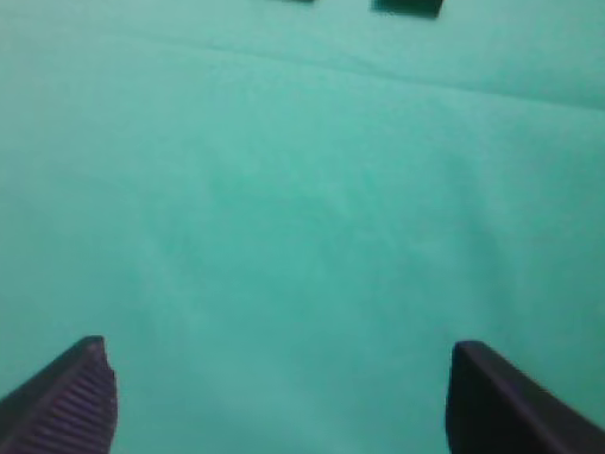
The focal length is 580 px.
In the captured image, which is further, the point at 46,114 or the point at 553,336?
the point at 553,336

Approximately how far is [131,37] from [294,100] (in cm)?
7.5

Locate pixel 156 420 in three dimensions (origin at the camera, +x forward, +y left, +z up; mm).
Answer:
(251, 62, -82)

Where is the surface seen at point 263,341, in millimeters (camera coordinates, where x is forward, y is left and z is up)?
(256, 17, -50)

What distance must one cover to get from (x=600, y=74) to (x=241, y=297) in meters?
0.195

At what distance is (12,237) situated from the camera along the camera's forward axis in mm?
239

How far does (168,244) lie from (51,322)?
2.25 inches

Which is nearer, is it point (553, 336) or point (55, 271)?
point (55, 271)

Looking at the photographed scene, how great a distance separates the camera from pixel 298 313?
25.8 centimetres

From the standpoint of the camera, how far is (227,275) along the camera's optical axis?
0.253 metres

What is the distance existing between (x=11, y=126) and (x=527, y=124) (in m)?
0.226

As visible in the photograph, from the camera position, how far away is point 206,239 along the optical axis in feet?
0.826

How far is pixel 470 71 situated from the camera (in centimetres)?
26.7

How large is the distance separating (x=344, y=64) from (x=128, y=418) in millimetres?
179

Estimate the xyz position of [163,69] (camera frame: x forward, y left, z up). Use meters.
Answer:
(0.247, 0.060, 0.068)

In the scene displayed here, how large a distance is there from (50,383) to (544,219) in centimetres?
23.7

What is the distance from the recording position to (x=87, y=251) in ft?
0.800

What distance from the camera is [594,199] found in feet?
0.909

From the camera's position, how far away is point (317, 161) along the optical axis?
0.846 feet

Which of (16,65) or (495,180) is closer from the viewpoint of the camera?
(16,65)

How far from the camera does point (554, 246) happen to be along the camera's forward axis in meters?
0.275
